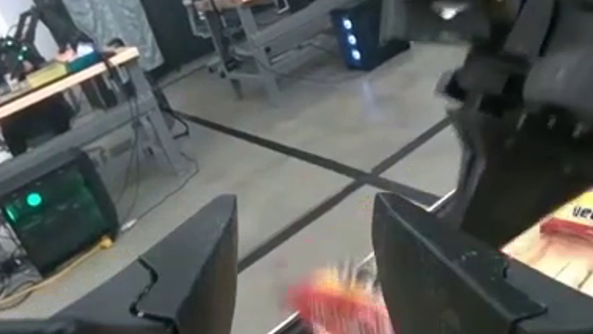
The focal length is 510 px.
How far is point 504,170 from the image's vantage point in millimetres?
231

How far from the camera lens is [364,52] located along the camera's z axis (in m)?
3.923

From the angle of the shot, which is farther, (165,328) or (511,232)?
(511,232)

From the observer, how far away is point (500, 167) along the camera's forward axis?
231mm

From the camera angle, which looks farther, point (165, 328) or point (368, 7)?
point (368, 7)

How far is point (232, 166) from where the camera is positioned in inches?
125.93

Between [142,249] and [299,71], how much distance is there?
7.845 ft

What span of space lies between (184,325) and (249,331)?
1898 millimetres

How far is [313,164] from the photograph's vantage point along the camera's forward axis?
2.887 meters

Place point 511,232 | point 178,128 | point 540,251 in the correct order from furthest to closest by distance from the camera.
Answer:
point 178,128
point 540,251
point 511,232

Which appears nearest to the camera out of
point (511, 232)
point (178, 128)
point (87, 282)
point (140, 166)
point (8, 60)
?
point (511, 232)

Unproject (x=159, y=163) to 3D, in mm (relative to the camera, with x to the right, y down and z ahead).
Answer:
(-977, -29, 3587)

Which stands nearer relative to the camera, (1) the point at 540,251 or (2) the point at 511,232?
(2) the point at 511,232

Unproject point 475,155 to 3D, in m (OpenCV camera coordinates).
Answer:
(0.084, -0.006, 0.244)

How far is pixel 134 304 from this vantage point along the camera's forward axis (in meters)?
0.061

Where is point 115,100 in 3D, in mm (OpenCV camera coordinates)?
(-1140, -420, 3123)

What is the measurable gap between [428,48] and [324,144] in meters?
1.491

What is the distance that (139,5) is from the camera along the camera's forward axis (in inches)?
179.80

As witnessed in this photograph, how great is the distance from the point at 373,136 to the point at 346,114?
0.445 meters

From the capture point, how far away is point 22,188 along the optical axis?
2.558 metres

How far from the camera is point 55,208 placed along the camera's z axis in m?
2.653

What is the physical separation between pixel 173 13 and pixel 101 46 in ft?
5.859

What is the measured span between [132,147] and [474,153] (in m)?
3.566
